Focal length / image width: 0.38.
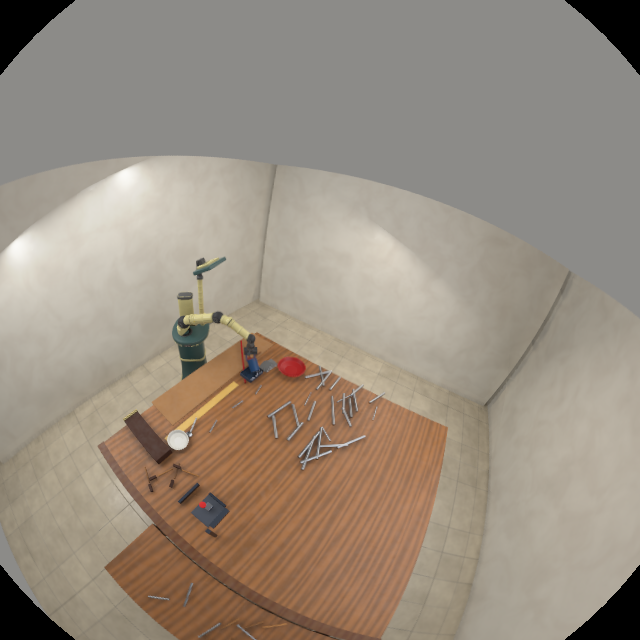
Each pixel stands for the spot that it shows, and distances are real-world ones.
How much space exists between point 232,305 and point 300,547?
3661mm

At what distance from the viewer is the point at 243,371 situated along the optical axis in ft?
6.63

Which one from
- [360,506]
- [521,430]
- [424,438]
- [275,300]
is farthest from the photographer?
[275,300]

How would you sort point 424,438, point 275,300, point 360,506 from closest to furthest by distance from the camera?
point 360,506 < point 424,438 < point 275,300

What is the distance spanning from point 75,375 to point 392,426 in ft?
10.99

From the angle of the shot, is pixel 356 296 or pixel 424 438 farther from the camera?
pixel 356 296

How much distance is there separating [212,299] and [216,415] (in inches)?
89.51

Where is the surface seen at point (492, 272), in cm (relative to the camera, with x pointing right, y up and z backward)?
(217.1, 59.8, -248.0)

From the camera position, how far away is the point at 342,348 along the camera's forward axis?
3832 mm

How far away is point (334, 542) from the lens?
1.02 metres

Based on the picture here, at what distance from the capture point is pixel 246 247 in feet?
12.01

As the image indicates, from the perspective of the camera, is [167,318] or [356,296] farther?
[356,296]

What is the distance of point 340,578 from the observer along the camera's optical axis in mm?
810

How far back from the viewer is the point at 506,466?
1886 mm

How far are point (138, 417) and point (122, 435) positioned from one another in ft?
0.67

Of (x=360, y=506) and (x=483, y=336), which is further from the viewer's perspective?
(x=483, y=336)

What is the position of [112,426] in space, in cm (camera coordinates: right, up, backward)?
(-225.6, -115.8, -177.1)

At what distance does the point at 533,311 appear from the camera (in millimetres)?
2338

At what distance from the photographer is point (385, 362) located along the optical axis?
3.74 metres

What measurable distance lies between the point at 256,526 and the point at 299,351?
2648 mm

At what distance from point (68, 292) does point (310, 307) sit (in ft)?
11.34

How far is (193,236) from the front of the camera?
2.64 meters

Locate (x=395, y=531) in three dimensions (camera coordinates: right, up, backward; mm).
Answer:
(490, -1373, -1098)
